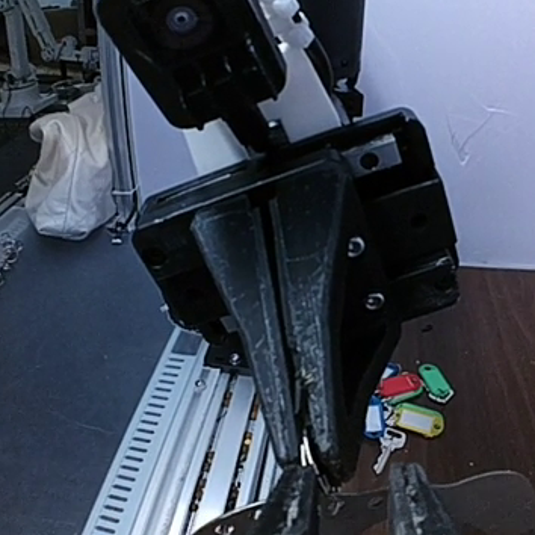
Q1. Suppose the robot wants the red-tagged key near (x=401, y=387) to leave its view as fast as possible. Should it rotate the camera right or left?
A1. left

Q2. From the camera's view, which side of the gripper, left or right, is the same side the green tag near (x=440, y=392) is on?
A2. right

